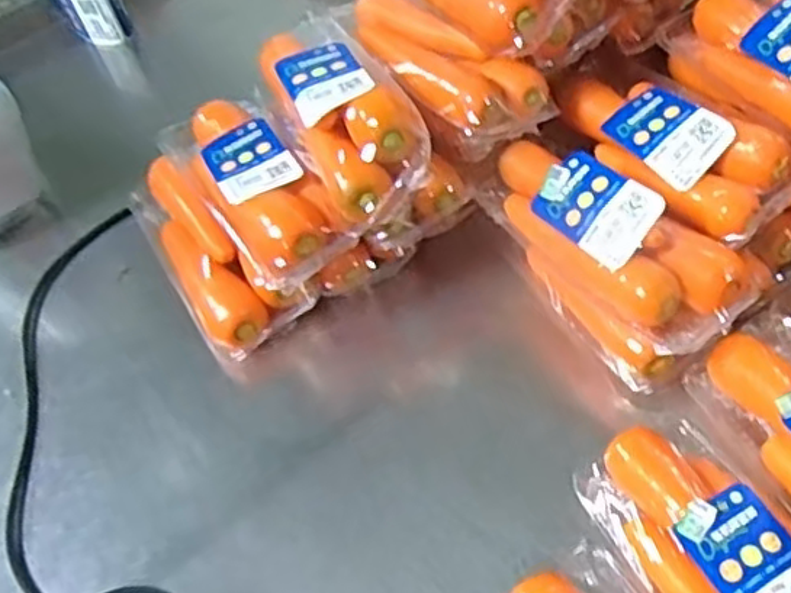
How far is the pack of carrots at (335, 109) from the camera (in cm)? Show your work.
Edge pixels: (274, 36), (390, 214)
Actual size ≈ 16.7 cm
Apparent size = √((390 - 274)² + (214 - 36)²) = 212 px
Focal length ≈ 830 px
Depth = focal length · actual size / apparent size = 830 · 16.7 / 212 = 65.4 cm
